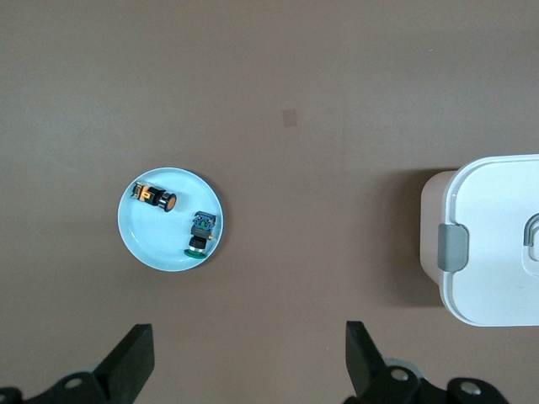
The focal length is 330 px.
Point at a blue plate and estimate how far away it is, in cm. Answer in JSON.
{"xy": [156, 235], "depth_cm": 58.7}
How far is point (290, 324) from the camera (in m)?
0.609
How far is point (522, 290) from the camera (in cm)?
44.2
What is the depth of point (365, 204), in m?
0.581
